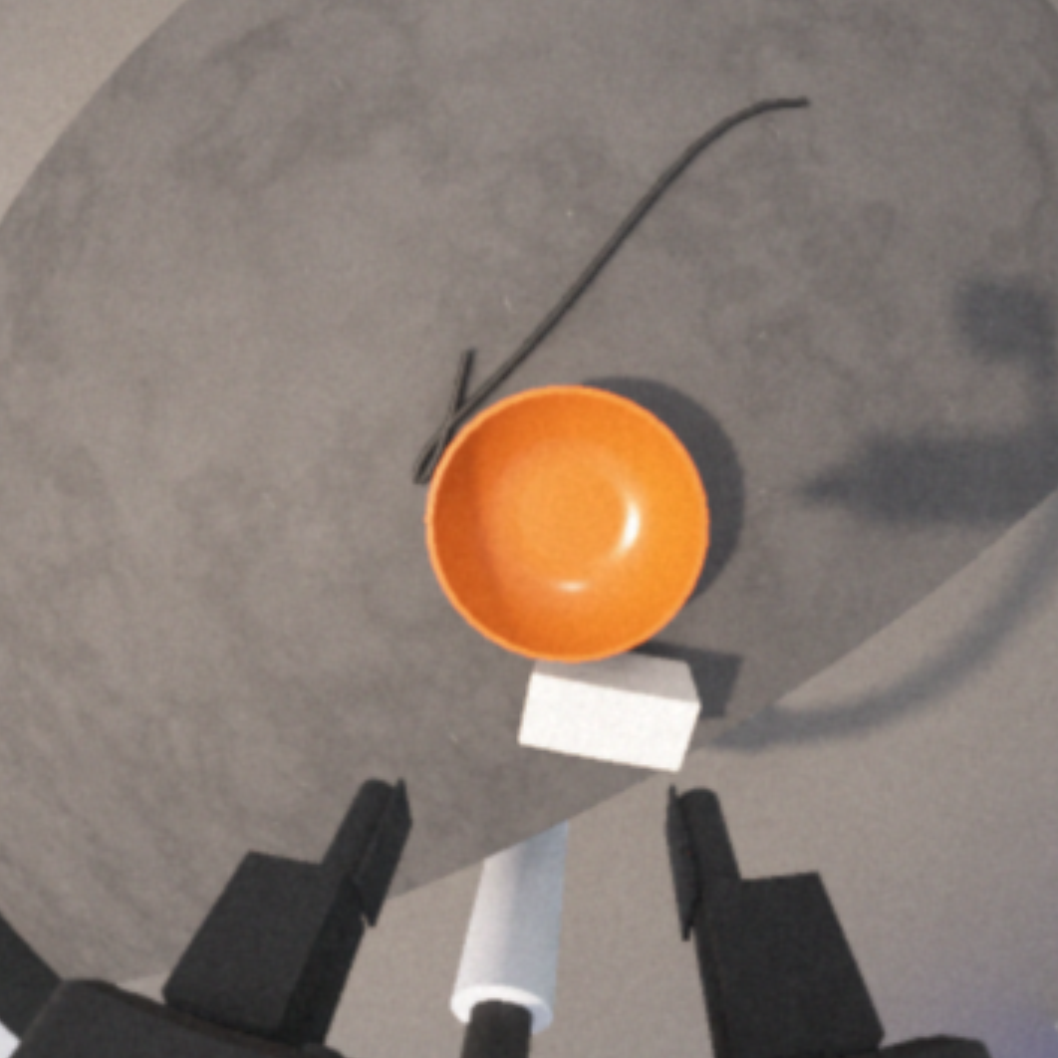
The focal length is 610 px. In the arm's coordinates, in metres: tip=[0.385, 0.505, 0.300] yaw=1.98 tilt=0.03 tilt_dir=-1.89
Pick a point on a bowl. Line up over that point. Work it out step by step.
Bowl: at (566, 524)
Going straight down, the gripper lands at: (577, 539)
Gap right in the picture ≈ -0.006 m
Gap up in the picture ≈ 0.008 m
Picture right, in the arm's axes = (cos(yaw), sin(yaw)) = (cos(1.98), sin(1.98)) = (-0.398, 0.917)
Picture up, in the arm's axes = (-sin(yaw), cos(yaw)) = (-0.917, -0.398)
Move = gap right · picture right + gap up · picture up = -0.006 · (-0.398, 0.917) + 0.008 · (-0.917, -0.398) = (-0.005, -0.009) m
Goal = tip + move = (0.385, 0.505) + (-0.005, -0.009) = (0.380, 0.496) m
Length of the move = √((-0.005)² + (-0.009)²) = 0.010 m
Lined up before the move (within 0.02 m)? 0.010 < 0.02, so yes
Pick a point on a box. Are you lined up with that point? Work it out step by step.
Box: at (614, 709)
Going straight down, the gripper lands at: (577, 539)
Gap right in the picture ≈ 0.021 m
Gap up in the picture ≈ -0.078 m
Picture right, in the arm's axes = (cos(yaw), sin(yaw)) = (cos(1.98), sin(1.98)) = (-0.398, 0.917)
Picture up, in the arm's axes = (-sin(yaw), cos(yaw)) = (-0.917, -0.398)
Move = gap right · picture right + gap up · picture up = 0.021 · (-0.398, 0.917) + (-0.078) · (-0.917, -0.398) = (0.063, 0.050) m
Goal = tip + move = (0.385, 0.505) + (0.063, 0.050) = (0.448, 0.555) m
Length of the move = √(0.063² + 0.050²) = 0.080 m
Lined up (within 0.02 m)? 0.080 ≥ 0.02, so no
